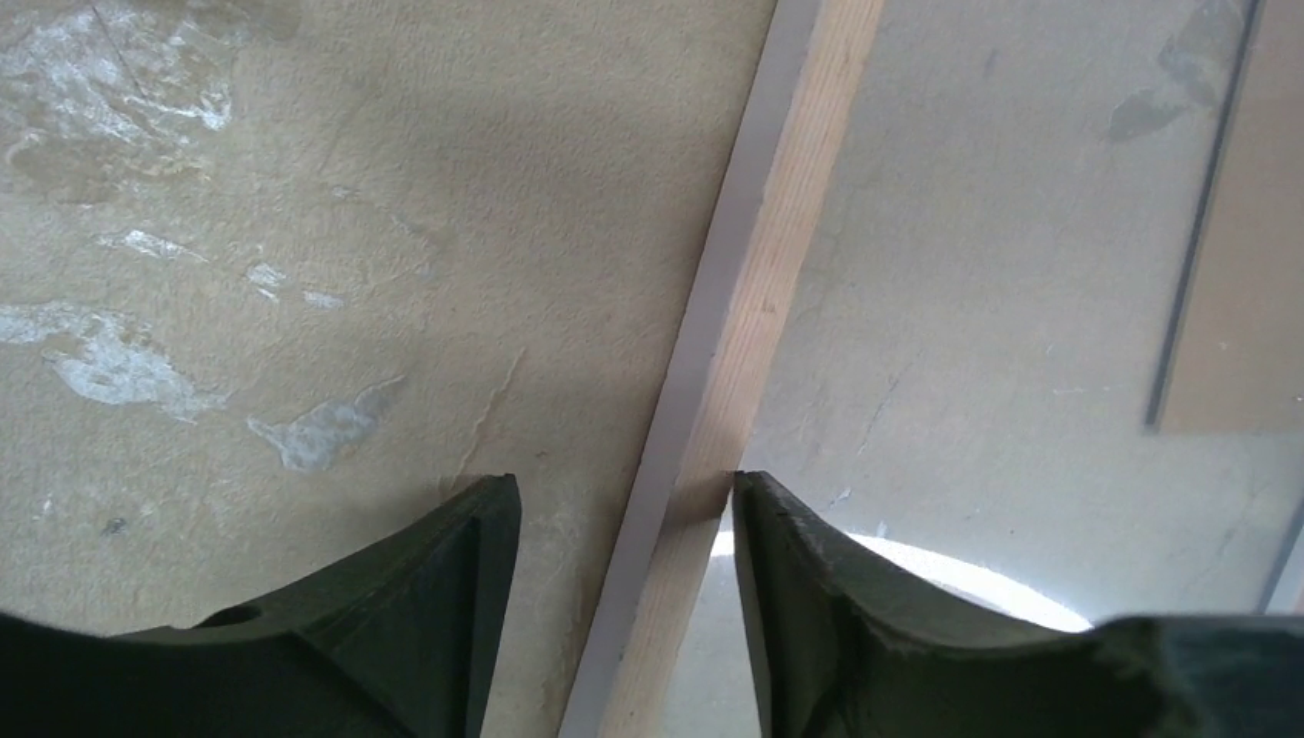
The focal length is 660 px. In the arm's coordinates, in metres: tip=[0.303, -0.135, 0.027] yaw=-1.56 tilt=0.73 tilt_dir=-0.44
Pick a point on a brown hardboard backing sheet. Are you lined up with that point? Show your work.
Brown hardboard backing sheet: pixel (1234, 392)
Where the gripper would land if lowered straight down: (605, 465)
Offset right in the picture ≈ 0.252 m
Offset up in the picture ≈ 0.001 m
Picture right, in the arm's axes = (cos(yaw), sin(yaw)) = (cos(-1.56), sin(-1.56)) = (0.011, -1.000)
Picture up, in the arm's axes = (-sin(yaw), cos(yaw)) = (1.000, 0.011)
Move = offset right · picture right + offset up · picture up = 0.252 · (0.011, -1.000) + 0.001 · (1.000, 0.011) = (0.004, -0.252) m
New position = tip + move = (0.303, -0.135) + (0.004, -0.252) = (0.307, -0.387) m
Length of the move = √(0.004² + (-0.252)²) = 0.252 m
Lined up (within 0.02 m)? 0.252 ≥ 0.02, so no
